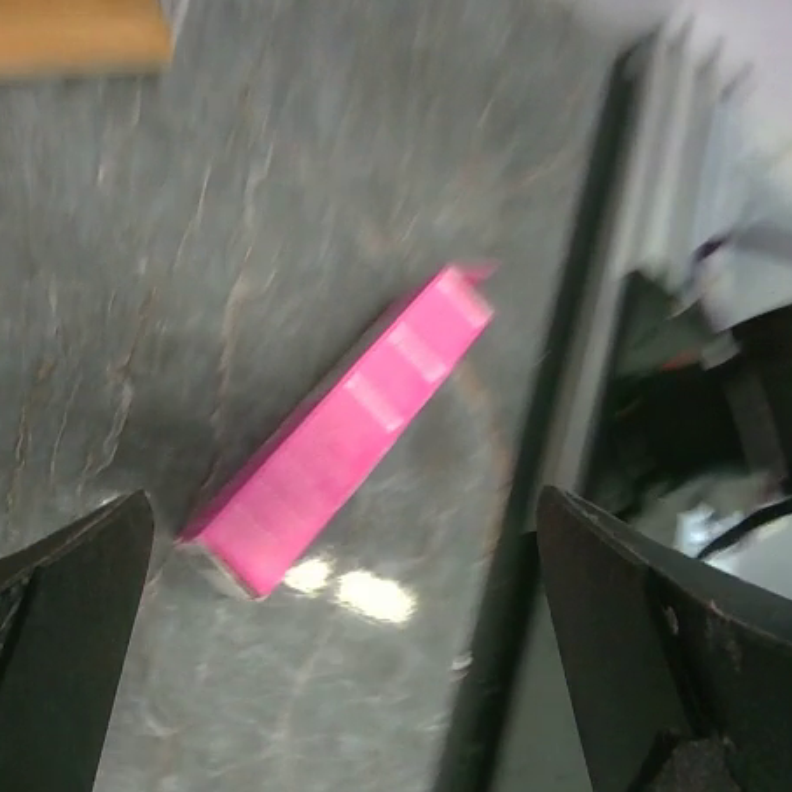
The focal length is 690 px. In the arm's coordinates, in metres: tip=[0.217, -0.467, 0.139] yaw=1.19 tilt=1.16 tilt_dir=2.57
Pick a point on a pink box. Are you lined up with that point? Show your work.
Pink box: pixel (308, 471)
Going straight down, the gripper lands at: (233, 538)
Error right in the image ≈ 0.027 m
Error up in the image ≈ 0.025 m
Image right, in the arm's axes = (cos(yaw), sin(yaw)) = (cos(1.19), sin(1.19)) = (0.372, 0.928)
Image up, in the arm's axes = (-sin(yaw), cos(yaw)) = (-0.928, 0.372)
Move = error right × image right + error up × image up = 0.027 × (0.372, 0.928) + 0.025 × (-0.928, 0.372) = (-0.013, 0.034) m
New position = tip + move = (0.217, -0.467) + (-0.013, 0.034) = (0.204, -0.433) m
Distance to move = √((-0.013)² + 0.034²) = 0.036 m
Lined up (within 0.02 m)? 0.036 ≥ 0.02, so no
